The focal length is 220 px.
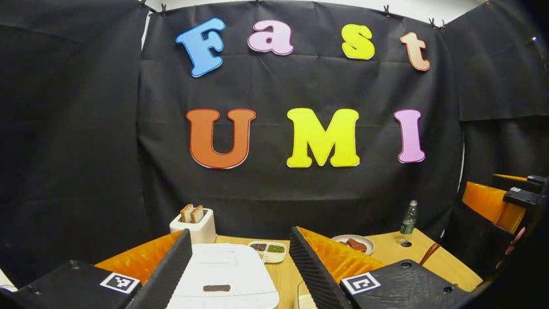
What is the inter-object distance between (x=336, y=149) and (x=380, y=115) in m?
0.293

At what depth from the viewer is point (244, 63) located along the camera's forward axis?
88.4cm

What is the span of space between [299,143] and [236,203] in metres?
0.411

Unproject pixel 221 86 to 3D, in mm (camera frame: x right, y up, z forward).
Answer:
(-235, 347, 891)

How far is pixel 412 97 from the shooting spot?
886mm

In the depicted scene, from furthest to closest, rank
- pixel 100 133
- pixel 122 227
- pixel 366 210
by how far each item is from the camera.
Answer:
1. pixel 366 210
2. pixel 122 227
3. pixel 100 133

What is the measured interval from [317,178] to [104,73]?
1.066 metres

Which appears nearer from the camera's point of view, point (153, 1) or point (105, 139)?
point (105, 139)

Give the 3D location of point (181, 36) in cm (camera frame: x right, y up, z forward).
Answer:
(-44.9, 67.2, 83.9)

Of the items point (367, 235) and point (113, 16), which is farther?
point (367, 235)

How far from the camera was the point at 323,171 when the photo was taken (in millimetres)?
930

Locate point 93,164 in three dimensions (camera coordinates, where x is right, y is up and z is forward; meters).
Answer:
(-0.698, -0.063, 0.612)

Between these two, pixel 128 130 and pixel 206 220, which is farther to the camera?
pixel 128 130

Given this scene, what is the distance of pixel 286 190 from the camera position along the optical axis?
0.922 metres

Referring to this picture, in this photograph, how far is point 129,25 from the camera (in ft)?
2.164

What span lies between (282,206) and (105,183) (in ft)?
2.543

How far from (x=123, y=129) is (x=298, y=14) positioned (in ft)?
3.508

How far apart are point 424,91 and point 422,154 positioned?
365 millimetres

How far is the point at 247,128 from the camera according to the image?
911 mm

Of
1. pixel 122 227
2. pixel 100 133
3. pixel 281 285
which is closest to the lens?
pixel 281 285

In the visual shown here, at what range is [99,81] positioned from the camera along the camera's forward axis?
59.5 centimetres

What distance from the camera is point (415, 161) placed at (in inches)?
35.24

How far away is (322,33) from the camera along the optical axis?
0.878 meters
